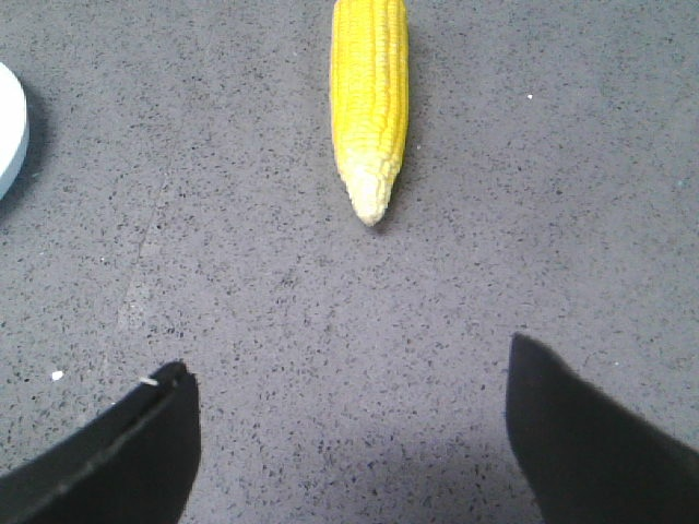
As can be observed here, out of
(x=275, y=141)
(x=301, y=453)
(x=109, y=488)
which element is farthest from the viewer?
(x=275, y=141)

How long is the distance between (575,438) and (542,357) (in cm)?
2.3

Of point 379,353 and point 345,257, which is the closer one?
point 379,353

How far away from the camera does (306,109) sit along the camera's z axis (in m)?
0.359

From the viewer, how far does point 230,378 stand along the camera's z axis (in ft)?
0.867

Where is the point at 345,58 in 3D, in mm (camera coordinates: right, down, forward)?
(0, -115, 324)

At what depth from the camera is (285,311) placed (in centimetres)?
28.3

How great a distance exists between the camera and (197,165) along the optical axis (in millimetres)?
335

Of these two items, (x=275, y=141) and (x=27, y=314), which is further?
(x=275, y=141)

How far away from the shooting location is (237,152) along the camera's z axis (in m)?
0.340

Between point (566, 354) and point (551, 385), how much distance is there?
0.623 feet

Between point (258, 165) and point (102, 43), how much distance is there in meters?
0.167

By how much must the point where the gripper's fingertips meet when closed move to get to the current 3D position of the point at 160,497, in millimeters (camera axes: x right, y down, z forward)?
(-36, 12, -21)

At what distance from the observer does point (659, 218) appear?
0.311 metres

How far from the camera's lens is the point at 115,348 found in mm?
272

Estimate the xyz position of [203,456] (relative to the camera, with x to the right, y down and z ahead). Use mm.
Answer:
(-65, 94, 246)

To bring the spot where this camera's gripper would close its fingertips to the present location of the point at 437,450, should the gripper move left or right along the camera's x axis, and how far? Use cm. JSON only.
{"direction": "right", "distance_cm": 3.9}

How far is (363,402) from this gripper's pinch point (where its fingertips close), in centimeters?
14.8

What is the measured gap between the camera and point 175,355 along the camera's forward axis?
271 millimetres

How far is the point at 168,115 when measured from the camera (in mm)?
356

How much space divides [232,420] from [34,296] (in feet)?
0.424

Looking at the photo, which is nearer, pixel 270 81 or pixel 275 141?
pixel 275 141

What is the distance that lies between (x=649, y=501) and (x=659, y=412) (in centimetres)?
22.1

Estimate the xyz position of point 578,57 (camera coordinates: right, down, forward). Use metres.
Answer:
(0.165, -0.136, 0.384)

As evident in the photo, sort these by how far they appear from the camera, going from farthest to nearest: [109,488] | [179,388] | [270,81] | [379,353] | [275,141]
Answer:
[270,81] → [275,141] → [379,353] → [179,388] → [109,488]

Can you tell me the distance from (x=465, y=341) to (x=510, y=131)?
5.92 inches

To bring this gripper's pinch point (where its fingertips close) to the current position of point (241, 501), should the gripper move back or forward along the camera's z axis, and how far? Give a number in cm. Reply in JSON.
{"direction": "forward", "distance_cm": 12.0}
